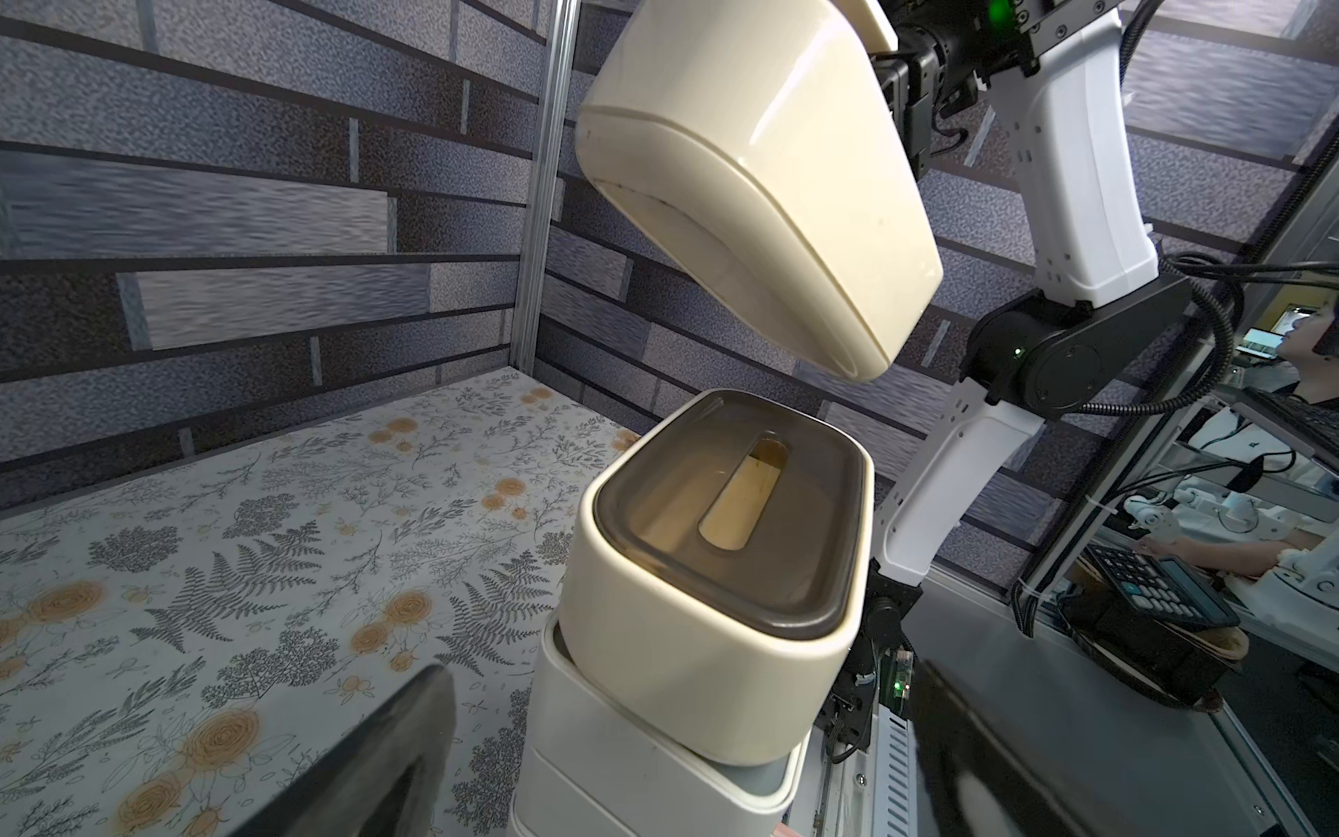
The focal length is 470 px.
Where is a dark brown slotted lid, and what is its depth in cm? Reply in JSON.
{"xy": [778, 582], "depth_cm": 17.5}
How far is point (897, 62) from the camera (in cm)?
24.1
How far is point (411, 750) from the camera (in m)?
0.080
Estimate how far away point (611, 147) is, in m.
0.173
